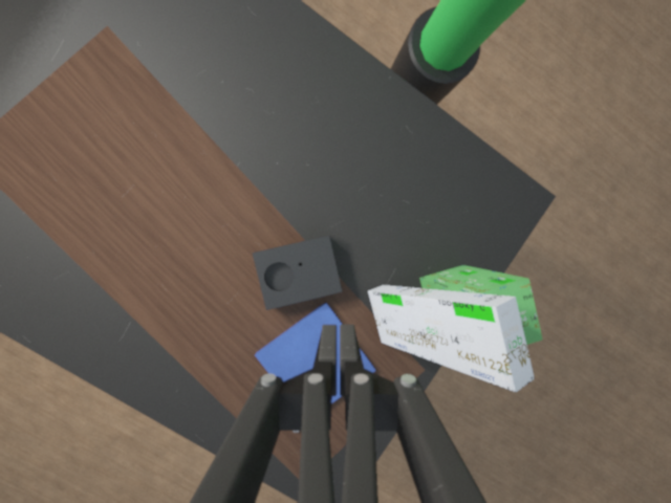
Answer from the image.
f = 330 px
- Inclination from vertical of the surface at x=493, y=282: 0°
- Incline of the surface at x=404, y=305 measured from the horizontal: 69°
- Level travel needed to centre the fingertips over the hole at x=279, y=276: 5 cm
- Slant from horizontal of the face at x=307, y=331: 0°
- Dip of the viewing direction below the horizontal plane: 84°
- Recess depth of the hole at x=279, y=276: 1 cm
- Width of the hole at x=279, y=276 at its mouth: 3 cm
